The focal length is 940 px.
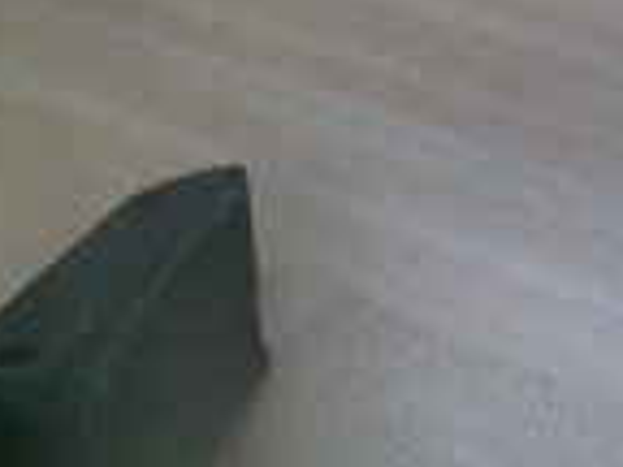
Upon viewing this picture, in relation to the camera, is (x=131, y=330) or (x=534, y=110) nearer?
(x=131, y=330)

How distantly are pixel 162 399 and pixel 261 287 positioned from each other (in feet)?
0.123

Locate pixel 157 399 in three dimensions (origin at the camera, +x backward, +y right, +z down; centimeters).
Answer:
(-7.6, -1.1, 1.2)

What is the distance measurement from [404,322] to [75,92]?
5.4 cm

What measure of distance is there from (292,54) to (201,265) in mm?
50

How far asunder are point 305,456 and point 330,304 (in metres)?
0.017

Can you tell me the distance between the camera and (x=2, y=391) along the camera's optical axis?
65 mm

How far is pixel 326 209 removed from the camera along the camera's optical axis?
0.379 feet

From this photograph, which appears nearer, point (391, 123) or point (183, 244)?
point (183, 244)

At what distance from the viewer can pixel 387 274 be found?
0.110 meters

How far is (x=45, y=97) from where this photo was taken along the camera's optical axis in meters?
0.131

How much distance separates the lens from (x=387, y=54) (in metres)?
0.123

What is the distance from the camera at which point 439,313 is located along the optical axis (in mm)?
107

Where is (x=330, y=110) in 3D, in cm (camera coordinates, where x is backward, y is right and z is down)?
(-12.1, 0.3, -1.6)

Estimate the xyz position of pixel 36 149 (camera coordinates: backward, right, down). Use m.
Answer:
(-0.128, -0.033, -0.011)

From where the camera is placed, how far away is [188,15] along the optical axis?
132mm

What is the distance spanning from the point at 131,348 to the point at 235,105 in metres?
0.058

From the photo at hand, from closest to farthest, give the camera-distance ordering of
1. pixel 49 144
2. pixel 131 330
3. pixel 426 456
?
pixel 131 330
pixel 426 456
pixel 49 144

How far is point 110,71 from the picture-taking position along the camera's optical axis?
131mm

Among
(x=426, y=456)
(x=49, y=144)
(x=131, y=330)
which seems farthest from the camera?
(x=49, y=144)

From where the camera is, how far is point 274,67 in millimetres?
126

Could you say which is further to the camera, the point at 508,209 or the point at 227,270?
the point at 508,209
